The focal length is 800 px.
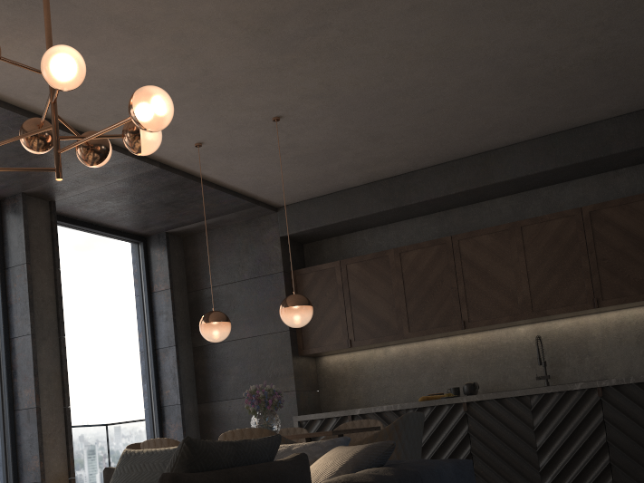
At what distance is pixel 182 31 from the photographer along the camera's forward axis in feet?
15.2

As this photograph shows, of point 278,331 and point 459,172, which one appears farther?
point 278,331

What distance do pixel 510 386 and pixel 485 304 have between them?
813 mm

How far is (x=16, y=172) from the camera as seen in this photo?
6.24m

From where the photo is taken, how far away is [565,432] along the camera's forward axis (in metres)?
6.44

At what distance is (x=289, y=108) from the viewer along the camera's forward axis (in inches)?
230

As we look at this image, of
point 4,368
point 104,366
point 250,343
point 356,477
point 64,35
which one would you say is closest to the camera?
point 356,477

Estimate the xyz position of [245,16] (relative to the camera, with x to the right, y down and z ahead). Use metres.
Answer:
(-0.42, -1.22, 4.57)

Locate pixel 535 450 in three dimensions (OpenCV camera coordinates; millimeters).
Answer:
(1756, 1711, 6486)

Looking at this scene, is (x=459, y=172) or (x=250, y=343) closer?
(x=459, y=172)

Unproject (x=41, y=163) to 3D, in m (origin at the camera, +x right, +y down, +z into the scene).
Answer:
(-2.14, -0.59, 6.13)

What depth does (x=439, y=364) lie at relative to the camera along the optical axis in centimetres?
760

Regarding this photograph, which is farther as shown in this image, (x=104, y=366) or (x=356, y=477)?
(x=104, y=366)

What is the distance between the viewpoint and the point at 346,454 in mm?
3207

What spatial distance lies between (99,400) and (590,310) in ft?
14.6

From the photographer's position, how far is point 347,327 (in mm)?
7732

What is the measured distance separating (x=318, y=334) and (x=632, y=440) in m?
3.04

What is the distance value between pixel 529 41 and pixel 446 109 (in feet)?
3.33

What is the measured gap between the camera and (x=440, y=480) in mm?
3195

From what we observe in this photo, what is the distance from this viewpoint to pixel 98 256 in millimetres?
7775

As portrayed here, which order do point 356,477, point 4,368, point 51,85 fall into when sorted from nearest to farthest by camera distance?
point 356,477, point 51,85, point 4,368

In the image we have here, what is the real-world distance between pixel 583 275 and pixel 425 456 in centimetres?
204

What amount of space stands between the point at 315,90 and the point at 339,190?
2325mm
